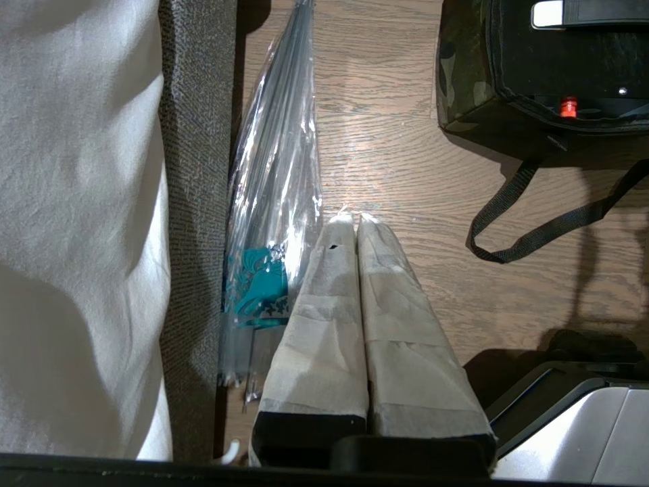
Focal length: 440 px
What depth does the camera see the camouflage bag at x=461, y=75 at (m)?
0.509
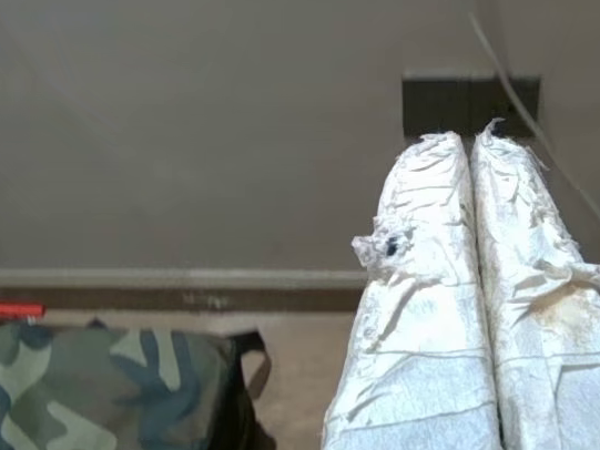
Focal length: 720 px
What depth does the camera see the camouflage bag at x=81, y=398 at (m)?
0.841
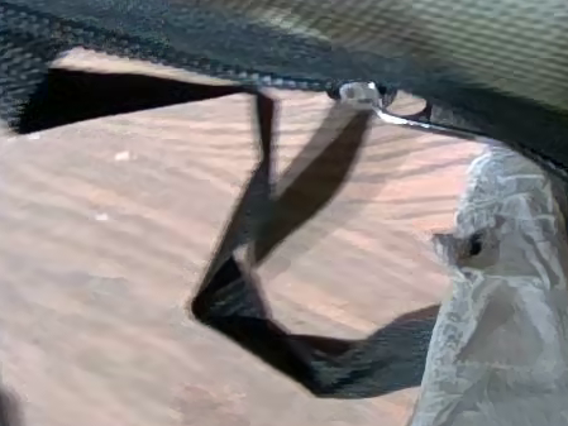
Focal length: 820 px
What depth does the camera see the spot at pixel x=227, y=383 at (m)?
0.384
